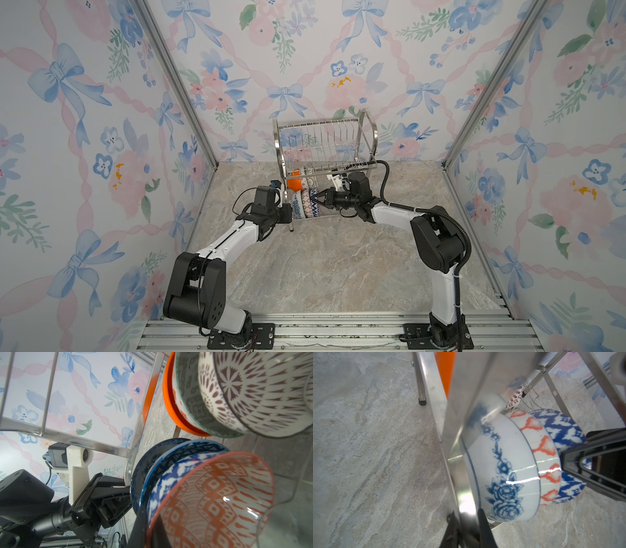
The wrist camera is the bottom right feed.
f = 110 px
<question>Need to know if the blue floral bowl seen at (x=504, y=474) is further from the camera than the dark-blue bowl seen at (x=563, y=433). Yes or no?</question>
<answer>No.</answer>
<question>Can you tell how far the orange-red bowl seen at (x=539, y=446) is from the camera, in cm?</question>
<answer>Approx. 8.7 centimeters.</answer>
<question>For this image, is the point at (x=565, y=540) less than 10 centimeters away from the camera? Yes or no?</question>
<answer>No.</answer>
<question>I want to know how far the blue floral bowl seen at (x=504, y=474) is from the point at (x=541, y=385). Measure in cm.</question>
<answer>Approx. 48.5 centimeters.</answer>
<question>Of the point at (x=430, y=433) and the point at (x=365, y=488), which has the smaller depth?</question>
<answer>The point at (x=365, y=488).</answer>
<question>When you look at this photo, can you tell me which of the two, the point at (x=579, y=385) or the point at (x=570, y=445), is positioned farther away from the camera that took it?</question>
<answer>The point at (x=579, y=385).</answer>
